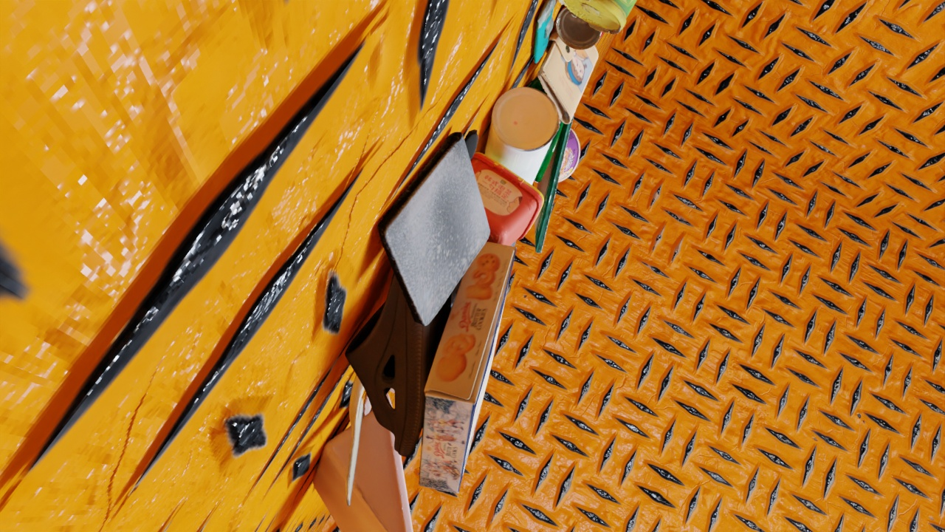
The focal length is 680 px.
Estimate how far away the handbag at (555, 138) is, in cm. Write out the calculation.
Edge pixels: (532, 80), (541, 180)
Actual size ~ 13.0 cm
Size in pixels = sqrt((541 - 532)**2 + (180 - 80)**2) = 100 px
Depth = focal length * actual size / size in pixels = 680 * 13.0 / 100 = 88.4 cm
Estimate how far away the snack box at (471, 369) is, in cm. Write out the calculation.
Edge pixels: (492, 242), (429, 488)
Actual size ~ 24.7 cm
Size in pixels = sqrt((492 - 429)**2 + (488 - 242)**2) = 254 px
Depth = focal length * actual size / size in pixels = 680 * 24.7 / 254 = 66.1 cm
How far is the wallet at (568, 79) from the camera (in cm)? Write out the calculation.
Edge pixels: (594, 46), (563, 122)
Actual size ~ 9.6 cm
Size in pixels = sqrt((594 - 563)**2 + (122 - 46)**2) = 82 px
Depth = focal length * actual size / size in pixels = 680 * 9.6 / 82 = 79.6 cm
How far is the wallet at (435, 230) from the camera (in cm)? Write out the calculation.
Edge pixels: (473, 139), (422, 324)
Actual size ~ 14.6 cm
Size in pixels = sqrt((473 - 422)**2 + (324 - 139)**2) = 192 px
Depth = focal length * actual size / size in pixels = 680 * 14.6 / 192 = 51.7 cm
